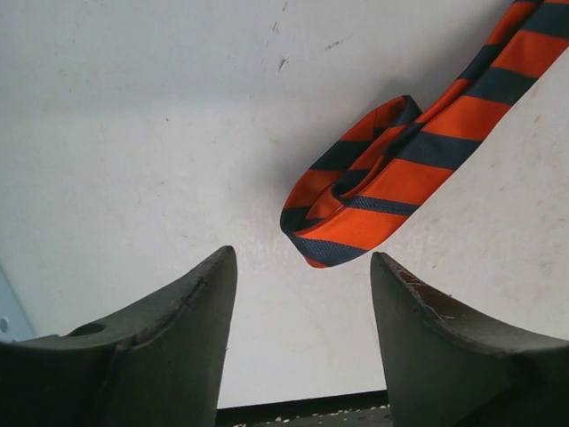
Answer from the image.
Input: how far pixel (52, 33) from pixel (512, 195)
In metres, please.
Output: 0.302 m
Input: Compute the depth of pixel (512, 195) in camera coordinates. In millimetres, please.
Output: 266 mm
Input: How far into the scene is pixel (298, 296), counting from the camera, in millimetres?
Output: 272 mm
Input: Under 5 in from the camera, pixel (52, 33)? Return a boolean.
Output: false
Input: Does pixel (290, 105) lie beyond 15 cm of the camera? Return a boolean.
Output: true
